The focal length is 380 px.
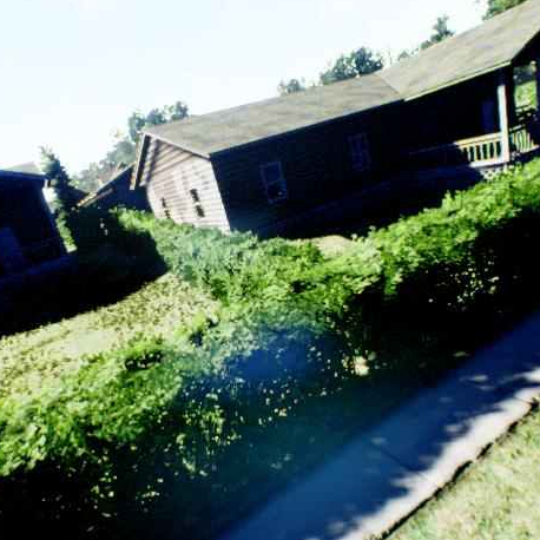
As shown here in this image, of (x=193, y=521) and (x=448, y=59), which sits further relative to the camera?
(x=448, y=59)

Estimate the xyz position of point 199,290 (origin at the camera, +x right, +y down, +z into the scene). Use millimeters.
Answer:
(-2397, 717, 12440)

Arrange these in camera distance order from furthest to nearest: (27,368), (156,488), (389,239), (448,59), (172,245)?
(448,59), (172,245), (27,368), (389,239), (156,488)

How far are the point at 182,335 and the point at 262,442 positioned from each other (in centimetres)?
163

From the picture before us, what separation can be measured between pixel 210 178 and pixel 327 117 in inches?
216

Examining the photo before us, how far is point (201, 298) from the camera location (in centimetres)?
1181

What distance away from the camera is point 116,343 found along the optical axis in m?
9.97

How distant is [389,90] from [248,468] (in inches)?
796

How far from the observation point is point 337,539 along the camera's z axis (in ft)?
11.9

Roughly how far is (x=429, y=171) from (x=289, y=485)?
17615mm

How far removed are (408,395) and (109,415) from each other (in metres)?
4.03

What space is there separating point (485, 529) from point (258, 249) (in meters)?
7.33

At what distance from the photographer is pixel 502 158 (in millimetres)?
16302

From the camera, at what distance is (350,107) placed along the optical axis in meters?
17.5

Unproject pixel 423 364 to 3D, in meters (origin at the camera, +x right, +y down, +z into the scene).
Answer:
(2.42, 1.54, 6.24)

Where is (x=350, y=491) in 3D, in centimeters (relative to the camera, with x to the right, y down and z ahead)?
(87, 245, 414)

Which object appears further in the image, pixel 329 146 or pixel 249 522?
pixel 329 146

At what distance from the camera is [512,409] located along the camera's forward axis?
15.8 feet

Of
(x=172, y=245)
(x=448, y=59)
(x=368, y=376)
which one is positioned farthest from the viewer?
(x=448, y=59)

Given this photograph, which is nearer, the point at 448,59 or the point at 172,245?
the point at 172,245

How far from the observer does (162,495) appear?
12.7ft

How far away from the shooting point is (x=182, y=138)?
51.4 ft

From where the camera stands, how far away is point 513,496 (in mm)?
3731
